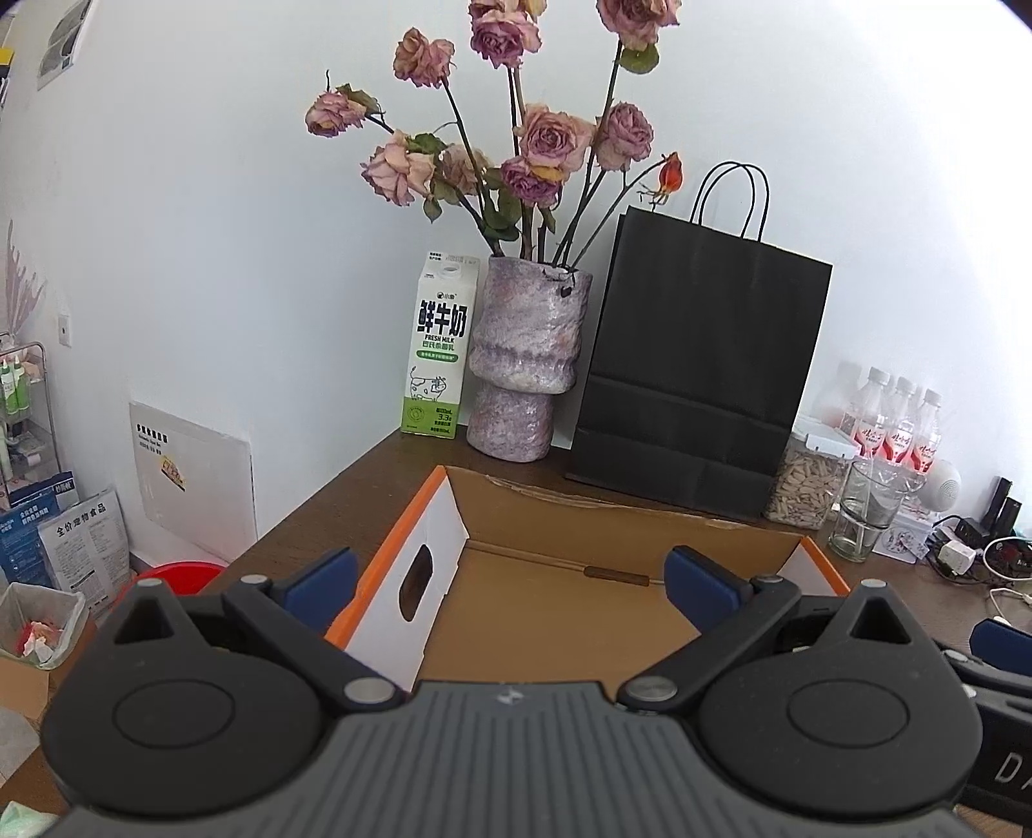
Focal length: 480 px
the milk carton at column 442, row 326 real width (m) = 0.07
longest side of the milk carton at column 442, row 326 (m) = 0.23
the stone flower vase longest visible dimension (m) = 0.24
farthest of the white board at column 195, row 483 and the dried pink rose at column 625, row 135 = white board
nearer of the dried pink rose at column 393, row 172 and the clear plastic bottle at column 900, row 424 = dried pink rose
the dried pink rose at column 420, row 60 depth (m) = 0.38
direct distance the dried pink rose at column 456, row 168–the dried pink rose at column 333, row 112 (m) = 0.16
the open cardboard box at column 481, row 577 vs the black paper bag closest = open cardboard box
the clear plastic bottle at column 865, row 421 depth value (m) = 0.54
